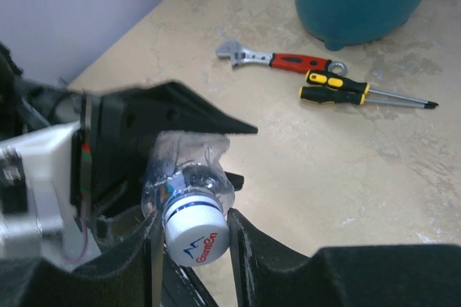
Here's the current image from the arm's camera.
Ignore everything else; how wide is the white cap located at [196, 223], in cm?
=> The true width of the white cap located at [196, 223] is 2.9cm.
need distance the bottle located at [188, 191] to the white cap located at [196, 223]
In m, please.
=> The distance from the bottle located at [188, 191] to the white cap located at [196, 223] is 0.021m.
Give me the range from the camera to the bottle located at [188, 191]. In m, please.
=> The bottle located at [188, 191] is at a depth of 0.141m.
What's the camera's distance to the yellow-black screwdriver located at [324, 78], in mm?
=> In camera coordinates, the yellow-black screwdriver located at [324, 78] has a depth of 480mm.
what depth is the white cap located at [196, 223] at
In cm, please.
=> The depth of the white cap located at [196, 223] is 12.4cm.
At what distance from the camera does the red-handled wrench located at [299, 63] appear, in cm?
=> In camera coordinates, the red-handled wrench located at [299, 63] has a depth of 52.5cm.
